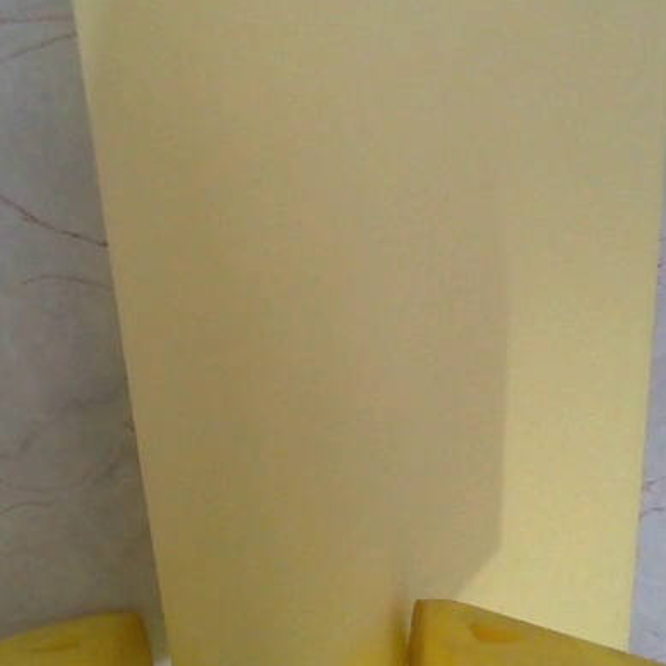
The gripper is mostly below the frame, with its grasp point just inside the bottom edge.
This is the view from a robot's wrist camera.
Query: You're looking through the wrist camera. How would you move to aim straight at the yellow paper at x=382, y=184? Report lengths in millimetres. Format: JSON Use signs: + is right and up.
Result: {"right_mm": 15, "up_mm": 57}
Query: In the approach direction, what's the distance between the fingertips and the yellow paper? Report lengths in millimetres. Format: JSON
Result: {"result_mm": 22}
